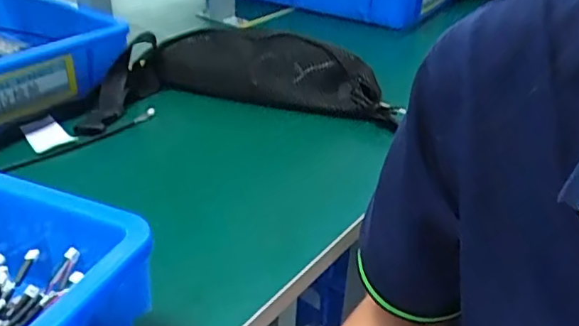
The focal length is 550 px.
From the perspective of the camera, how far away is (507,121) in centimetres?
27.7

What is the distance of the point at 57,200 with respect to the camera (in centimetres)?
34.4

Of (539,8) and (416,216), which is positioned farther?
(416,216)

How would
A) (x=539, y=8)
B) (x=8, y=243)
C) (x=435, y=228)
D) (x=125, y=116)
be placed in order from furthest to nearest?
(x=125, y=116) > (x=8, y=243) > (x=435, y=228) > (x=539, y=8)

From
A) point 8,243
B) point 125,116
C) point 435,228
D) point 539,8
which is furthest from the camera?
point 125,116

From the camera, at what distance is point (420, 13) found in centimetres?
88.3

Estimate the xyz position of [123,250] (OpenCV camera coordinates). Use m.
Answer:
(-0.089, 0.047, 0.294)

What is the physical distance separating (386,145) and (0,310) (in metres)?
0.41

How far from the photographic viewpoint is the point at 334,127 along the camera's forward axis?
584mm

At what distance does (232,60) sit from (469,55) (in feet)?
1.30

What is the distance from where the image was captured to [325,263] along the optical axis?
0.42 metres

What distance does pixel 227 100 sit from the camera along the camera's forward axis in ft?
2.08

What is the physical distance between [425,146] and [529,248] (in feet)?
0.25

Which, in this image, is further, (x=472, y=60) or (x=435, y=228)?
(x=435, y=228)

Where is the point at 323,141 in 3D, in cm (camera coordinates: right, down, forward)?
(3.6, -2.3, 58.8)

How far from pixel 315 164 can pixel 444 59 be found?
0.31 m

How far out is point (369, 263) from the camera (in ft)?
1.26

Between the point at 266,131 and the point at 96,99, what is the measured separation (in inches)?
7.53

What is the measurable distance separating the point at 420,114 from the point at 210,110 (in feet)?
1.12

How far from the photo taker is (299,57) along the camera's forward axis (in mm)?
633

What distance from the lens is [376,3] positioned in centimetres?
86.5

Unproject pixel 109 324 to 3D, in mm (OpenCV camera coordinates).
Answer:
(-100, 90, 308)

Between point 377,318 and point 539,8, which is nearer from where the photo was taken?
point 539,8
